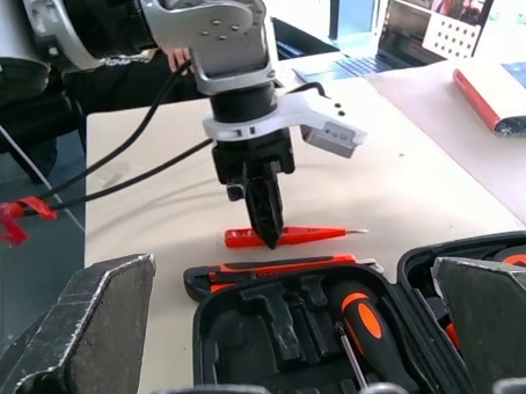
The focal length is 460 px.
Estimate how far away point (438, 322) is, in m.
0.28
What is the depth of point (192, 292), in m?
0.33
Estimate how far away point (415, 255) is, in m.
0.32
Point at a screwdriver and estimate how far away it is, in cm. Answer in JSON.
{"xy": [243, 238], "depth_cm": 36.4}
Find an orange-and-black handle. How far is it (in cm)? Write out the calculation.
Location: (349, 298)
Opposite edges: (356, 348), (390, 330)
Apparent size = √((390 - 356)² + (348 - 330)²) = 38 px
Physical size ≈ 2.3 cm
Distance = focal length × physical size / apparent size = 460 × 2.3 / 38 = 27.8 cm
